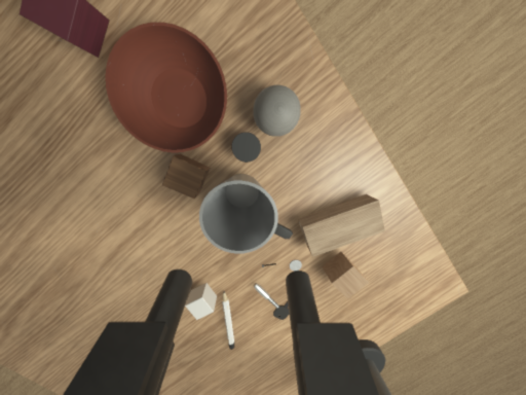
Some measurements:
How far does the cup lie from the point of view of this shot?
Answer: 272 millimeters
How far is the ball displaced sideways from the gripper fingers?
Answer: 29 millimeters right
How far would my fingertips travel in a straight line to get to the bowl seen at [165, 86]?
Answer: 249 millimeters
